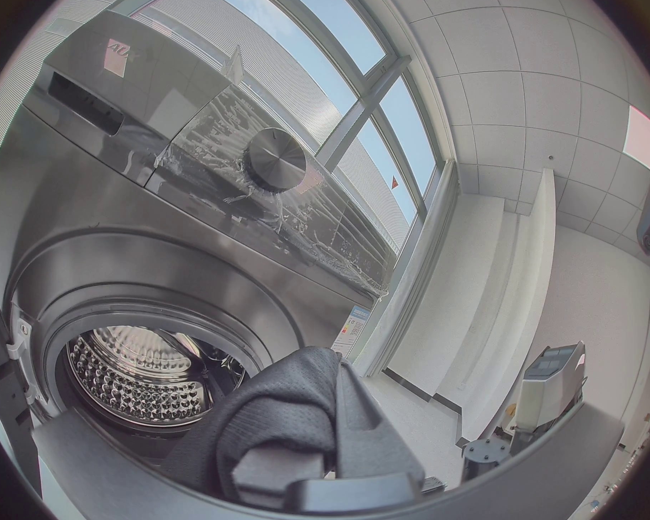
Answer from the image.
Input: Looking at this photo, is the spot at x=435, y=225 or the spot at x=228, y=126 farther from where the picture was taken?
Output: The spot at x=435, y=225 is further.
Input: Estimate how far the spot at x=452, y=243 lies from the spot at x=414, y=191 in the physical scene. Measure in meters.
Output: 0.99 m
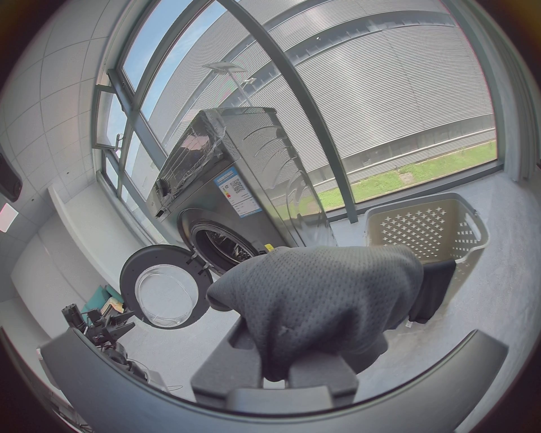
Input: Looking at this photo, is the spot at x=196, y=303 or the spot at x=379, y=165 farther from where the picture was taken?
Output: The spot at x=379, y=165 is further.
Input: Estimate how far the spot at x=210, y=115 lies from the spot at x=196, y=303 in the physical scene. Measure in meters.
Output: 0.77 m
